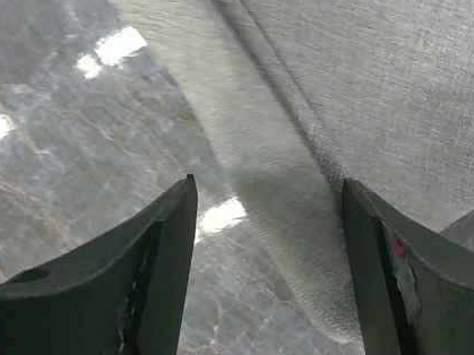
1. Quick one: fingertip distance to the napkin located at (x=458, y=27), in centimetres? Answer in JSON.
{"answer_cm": 10.1}
